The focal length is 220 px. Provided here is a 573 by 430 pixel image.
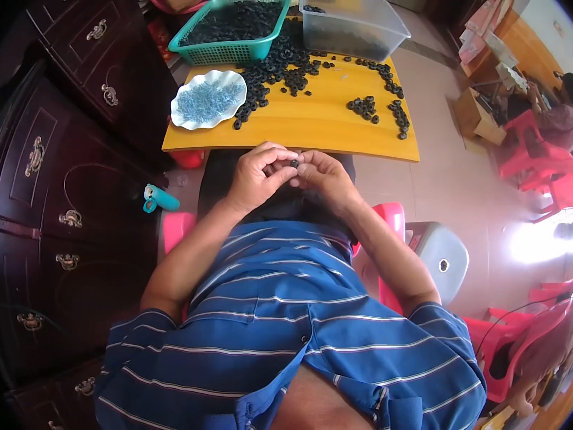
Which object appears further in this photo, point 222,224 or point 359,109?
point 359,109

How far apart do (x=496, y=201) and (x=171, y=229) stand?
159.0 cm

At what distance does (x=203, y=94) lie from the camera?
0.44 meters

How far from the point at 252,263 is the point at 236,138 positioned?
26.6cm

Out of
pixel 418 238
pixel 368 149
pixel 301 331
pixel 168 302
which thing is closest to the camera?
pixel 301 331

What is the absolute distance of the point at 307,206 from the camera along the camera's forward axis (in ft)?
1.47

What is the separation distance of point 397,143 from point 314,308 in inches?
15.61

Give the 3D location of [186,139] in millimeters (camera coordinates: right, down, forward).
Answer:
(-223, -167, 437)

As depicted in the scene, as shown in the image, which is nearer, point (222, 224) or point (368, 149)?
point (222, 224)

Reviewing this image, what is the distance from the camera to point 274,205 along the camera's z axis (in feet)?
1.44

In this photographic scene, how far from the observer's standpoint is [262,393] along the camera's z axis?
121mm

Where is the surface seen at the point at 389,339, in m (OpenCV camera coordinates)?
(0.116, 0.142, 0.203)

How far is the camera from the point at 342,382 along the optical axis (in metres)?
0.14

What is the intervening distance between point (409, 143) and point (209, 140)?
45.1 centimetres

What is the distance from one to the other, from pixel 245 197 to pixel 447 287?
70.8 centimetres

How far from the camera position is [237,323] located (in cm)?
20.7

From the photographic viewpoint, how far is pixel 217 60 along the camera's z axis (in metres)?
0.47

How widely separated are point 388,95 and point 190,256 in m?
0.58

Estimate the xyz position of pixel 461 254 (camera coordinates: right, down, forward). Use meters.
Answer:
(0.609, 0.138, 0.585)

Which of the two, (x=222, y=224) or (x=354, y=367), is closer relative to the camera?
(x=354, y=367)

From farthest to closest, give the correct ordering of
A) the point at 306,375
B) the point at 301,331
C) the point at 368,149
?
1. the point at 368,149
2. the point at 301,331
3. the point at 306,375

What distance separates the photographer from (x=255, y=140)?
43.1cm

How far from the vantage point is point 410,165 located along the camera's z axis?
3.229ft
